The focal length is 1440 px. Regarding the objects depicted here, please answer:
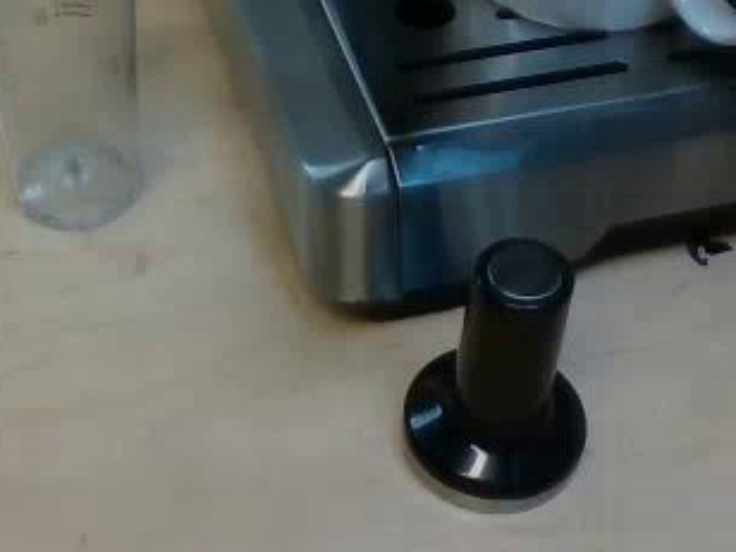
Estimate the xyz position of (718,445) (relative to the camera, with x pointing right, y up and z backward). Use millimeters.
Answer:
(96, -47, -405)

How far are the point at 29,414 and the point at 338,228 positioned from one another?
10.0 cm

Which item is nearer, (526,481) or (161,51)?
(526,481)

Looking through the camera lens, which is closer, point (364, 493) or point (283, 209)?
point (364, 493)

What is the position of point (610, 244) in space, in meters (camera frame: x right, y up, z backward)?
(0.075, 0.010, -0.455)

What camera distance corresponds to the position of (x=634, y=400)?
0.41m

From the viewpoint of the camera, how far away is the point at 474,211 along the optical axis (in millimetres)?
403

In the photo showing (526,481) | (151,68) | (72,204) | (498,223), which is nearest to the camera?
(526,481)

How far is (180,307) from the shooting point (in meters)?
0.43

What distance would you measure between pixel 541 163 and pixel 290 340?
8.8 centimetres

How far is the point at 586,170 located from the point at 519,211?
21 mm

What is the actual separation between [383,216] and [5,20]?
11.3 centimetres

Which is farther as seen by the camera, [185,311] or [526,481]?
[185,311]

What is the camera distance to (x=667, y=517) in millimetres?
387

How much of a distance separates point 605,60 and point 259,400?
140 millimetres

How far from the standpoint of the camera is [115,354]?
41.3 cm

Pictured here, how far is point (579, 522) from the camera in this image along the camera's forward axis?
38.4cm

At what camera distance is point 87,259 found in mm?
437

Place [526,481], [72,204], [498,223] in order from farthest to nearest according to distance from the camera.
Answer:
[72,204], [498,223], [526,481]

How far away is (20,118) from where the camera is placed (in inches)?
16.25

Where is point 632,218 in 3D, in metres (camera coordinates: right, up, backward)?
(0.077, 0.017, -0.426)

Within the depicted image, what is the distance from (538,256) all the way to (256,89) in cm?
12.4

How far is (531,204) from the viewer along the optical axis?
0.41m
